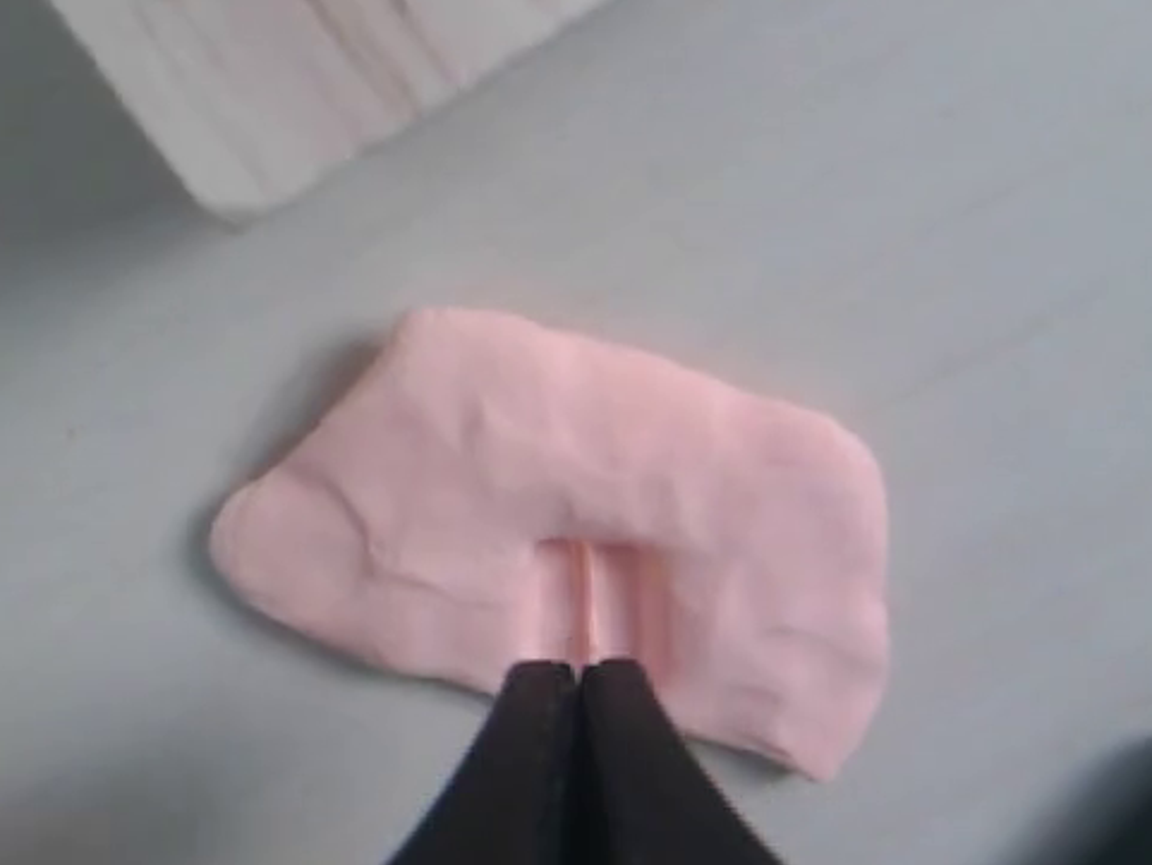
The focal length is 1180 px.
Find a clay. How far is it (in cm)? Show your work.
Pixel: (525, 490)
Endpoints: (294, 450), (883, 611)
Size in pixels = √((883 - 294)² + (611 - 450)²) = 611 px
True size ≈ 7.9 cm
Depth = focal length × true size / size in pixels = 1180 × 7.9 / 611 = 15.3 cm
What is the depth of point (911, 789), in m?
0.169
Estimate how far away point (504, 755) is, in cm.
9.5
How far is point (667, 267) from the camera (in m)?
0.144
